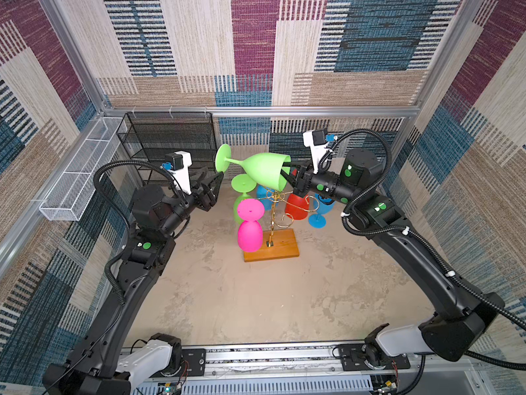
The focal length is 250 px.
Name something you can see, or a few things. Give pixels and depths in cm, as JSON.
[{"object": "pink wine glass", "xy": [251, 210], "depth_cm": 68.5}]
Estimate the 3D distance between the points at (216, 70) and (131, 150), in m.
0.528
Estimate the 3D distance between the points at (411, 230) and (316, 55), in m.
0.653
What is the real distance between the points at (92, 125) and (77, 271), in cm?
50.2
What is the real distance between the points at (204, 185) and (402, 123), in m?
0.918
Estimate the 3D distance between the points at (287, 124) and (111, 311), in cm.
89.3
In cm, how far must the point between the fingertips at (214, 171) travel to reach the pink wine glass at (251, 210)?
14.5
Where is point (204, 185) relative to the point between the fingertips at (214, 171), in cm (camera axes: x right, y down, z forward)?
-0.9, 4.3, -8.0
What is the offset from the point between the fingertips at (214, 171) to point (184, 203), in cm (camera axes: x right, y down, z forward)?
-5.5, 8.3, -8.0
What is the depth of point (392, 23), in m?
0.757
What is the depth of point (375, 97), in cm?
94.7
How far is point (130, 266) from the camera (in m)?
0.472
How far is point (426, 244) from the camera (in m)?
0.453
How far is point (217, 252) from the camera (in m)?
0.986
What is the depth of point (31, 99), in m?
0.649
